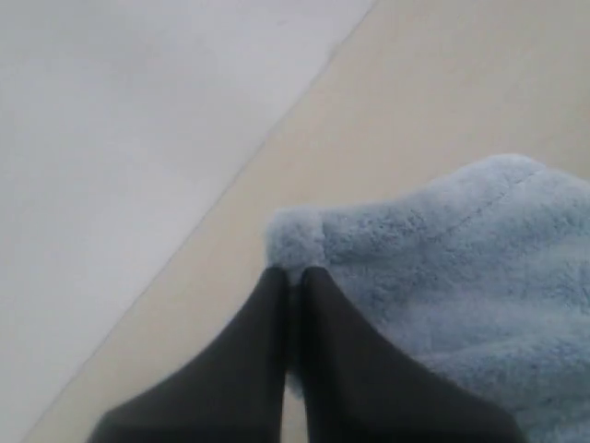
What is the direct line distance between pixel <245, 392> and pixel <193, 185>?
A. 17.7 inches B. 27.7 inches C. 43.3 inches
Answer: A
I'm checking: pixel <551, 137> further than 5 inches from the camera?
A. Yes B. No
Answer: A
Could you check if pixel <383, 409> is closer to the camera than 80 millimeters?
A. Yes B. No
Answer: A
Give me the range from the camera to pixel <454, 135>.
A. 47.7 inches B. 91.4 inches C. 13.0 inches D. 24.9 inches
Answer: C
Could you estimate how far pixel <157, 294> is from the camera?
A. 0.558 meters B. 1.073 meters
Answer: A
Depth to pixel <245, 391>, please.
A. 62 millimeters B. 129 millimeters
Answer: A
